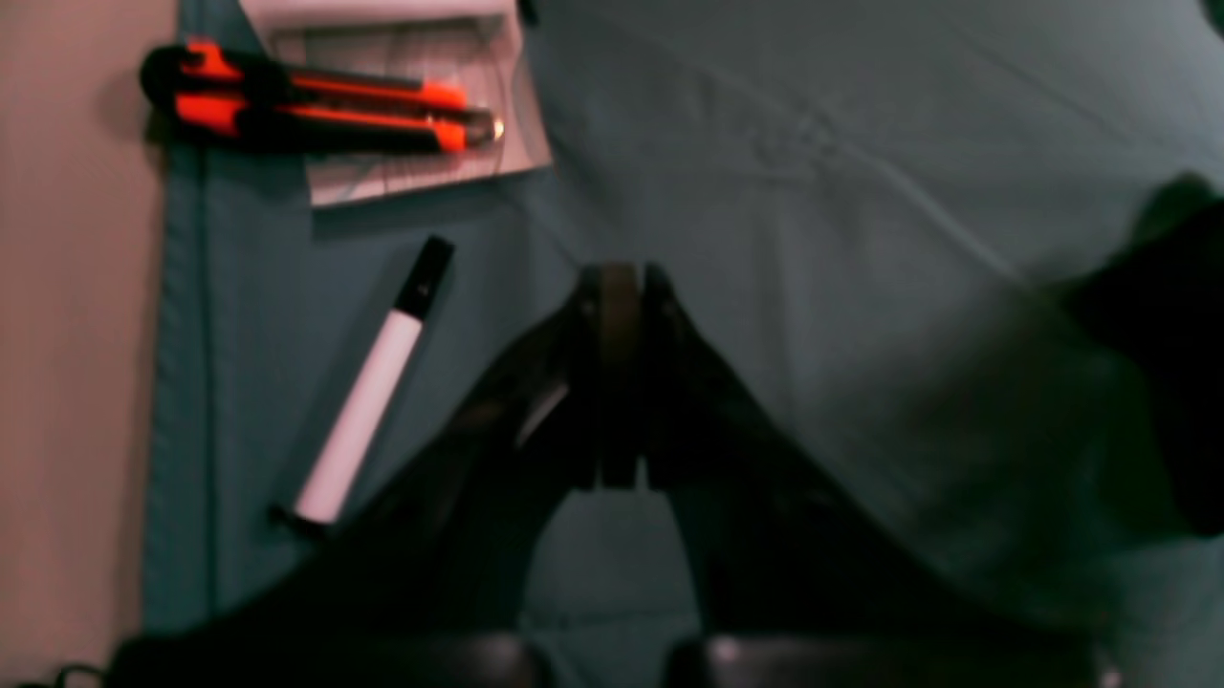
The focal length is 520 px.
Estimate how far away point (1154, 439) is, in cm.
29.4
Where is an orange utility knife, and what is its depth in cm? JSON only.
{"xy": [261, 103], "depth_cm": 23.2}
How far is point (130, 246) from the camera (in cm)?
23.5
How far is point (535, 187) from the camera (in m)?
0.268
